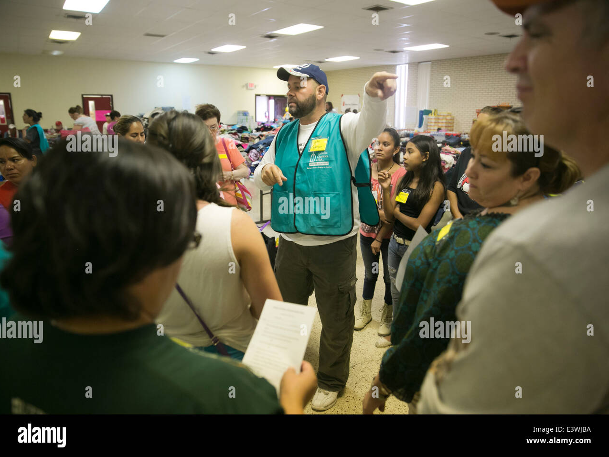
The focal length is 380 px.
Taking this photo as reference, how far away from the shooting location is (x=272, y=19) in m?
7.14

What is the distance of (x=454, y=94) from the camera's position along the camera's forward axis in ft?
41.7

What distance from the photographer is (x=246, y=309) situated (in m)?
1.27

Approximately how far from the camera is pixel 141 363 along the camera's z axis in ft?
1.81

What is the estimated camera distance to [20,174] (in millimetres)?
2553

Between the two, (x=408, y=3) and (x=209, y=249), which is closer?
(x=209, y=249)

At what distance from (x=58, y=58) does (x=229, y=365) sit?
15.2 metres

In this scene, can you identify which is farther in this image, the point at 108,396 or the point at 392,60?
the point at 392,60

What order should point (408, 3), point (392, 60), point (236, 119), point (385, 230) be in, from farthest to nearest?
1. point (236, 119)
2. point (392, 60)
3. point (408, 3)
4. point (385, 230)

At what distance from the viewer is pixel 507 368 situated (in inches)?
19.8

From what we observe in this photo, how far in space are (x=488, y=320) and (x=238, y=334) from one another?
2.92 ft

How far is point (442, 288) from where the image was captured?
3.59ft

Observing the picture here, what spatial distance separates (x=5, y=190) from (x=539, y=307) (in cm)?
279

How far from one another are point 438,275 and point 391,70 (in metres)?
15.1

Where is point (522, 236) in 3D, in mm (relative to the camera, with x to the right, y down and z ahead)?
(279, 11, 488)

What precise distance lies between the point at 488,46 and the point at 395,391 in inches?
435

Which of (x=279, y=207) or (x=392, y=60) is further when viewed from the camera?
(x=392, y=60)

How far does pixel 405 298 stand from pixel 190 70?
15.7 meters

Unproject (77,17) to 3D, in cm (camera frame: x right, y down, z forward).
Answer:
(-419, -388, 702)

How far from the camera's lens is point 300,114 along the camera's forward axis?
2297 mm

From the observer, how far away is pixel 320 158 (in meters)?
2.11

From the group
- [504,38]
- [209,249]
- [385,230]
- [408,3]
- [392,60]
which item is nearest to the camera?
[209,249]

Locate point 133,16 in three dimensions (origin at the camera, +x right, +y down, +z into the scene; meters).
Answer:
(-3.15, -3.89, 7.01)
